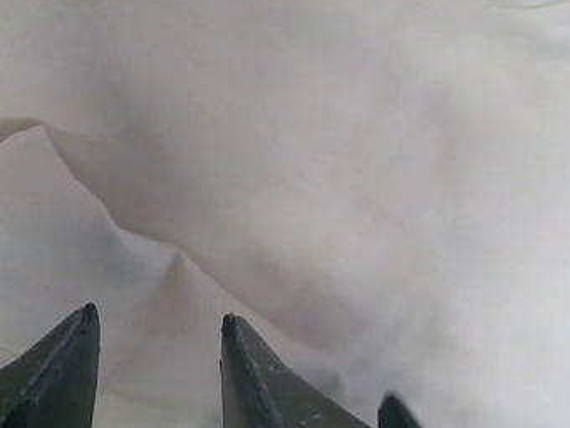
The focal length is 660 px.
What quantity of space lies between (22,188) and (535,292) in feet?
0.756

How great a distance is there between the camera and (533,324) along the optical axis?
32.0 centimetres

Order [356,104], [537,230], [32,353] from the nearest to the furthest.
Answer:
[32,353], [356,104], [537,230]

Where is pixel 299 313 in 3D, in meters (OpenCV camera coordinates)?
(0.005, 0.037, 0.250)

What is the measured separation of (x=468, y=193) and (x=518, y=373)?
114 millimetres

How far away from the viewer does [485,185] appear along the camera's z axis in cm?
26.9

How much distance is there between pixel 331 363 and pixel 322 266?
0.047 metres

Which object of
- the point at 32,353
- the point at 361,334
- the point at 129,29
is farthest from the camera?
the point at 361,334

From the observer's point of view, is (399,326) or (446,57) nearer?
(446,57)

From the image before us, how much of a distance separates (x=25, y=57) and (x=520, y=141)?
18.7 cm

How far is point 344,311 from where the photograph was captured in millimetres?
260

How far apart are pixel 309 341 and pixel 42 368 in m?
0.167

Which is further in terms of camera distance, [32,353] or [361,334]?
[361,334]

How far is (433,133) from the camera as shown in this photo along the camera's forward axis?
24.6 cm

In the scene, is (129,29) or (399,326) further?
(399,326)

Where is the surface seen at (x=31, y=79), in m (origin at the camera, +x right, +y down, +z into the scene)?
(-0.069, -0.037, 0.173)

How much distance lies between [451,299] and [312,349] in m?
0.066

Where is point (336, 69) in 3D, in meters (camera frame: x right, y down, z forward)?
(0.016, -0.046, 0.217)

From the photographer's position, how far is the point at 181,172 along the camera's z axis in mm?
205

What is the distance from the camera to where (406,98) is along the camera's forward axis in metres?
0.235

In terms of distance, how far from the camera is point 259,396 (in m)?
0.096

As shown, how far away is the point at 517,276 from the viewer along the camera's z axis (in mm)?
300

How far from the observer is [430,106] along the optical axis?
24.1 cm
